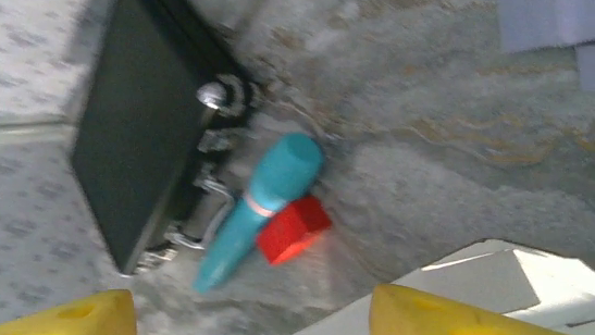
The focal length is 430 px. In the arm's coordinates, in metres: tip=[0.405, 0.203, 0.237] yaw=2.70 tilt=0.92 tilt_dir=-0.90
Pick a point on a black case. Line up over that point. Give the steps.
Black case: at (171, 100)
Where the gripper would land: (549, 183)
Gap right in the image ≈ -0.274 m
Gap up in the image ≈ 0.055 m
Image right, in the arm's axes = (cos(yaw), sin(yaw)) = (cos(2.70), sin(2.70)) = (-0.904, 0.427)
Image up, in the arm's axes = (-sin(yaw), cos(yaw)) = (-0.427, -0.904)
Move = gap right · image right + gap up · image up = -0.274 · (-0.904, 0.427) + 0.055 · (-0.427, -0.904) = (0.224, -0.167) m
Goal = tip + move = (0.405, 0.203) + (0.224, -0.167) = (0.629, 0.036) m
Length of the move = √(0.224² + (-0.167)²) = 0.279 m
Already lined up (within 0.02 m)? 0.279 ≥ 0.02, so no
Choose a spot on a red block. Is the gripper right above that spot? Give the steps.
Red block: at (296, 227)
Where the gripper would land: (549, 183)
Gap right in the image ≈ -0.161 m
Gap up in the image ≈ -0.050 m
Image right, in the arm's axes = (cos(yaw), sin(yaw)) = (cos(2.70), sin(2.70)) = (-0.904, 0.427)
Image up, in the arm's axes = (-sin(yaw), cos(yaw)) = (-0.427, -0.904)
Move = gap right · image right + gap up · image up = -0.161 · (-0.904, 0.427) + (-0.050) · (-0.427, -0.904) = (0.167, -0.024) m
Goal = tip + move = (0.405, 0.203) + (0.167, -0.024) = (0.572, 0.179) m
Length of the move = √(0.167² + (-0.024)²) = 0.169 m
Lined up (within 0.02 m)? 0.169 ≥ 0.02, so no
